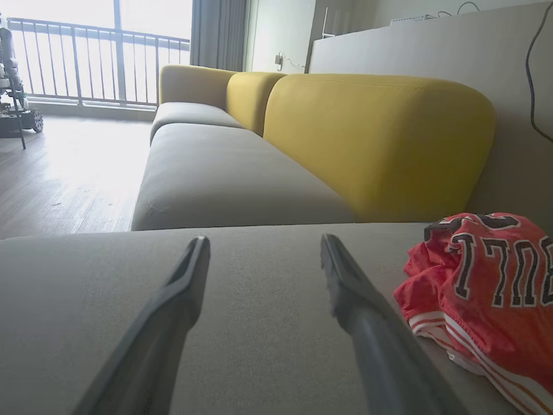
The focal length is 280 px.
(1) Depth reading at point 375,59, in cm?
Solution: 118.4 cm.
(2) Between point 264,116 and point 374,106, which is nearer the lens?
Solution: Point 374,106.
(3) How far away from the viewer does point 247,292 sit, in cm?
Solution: 33.8 cm.
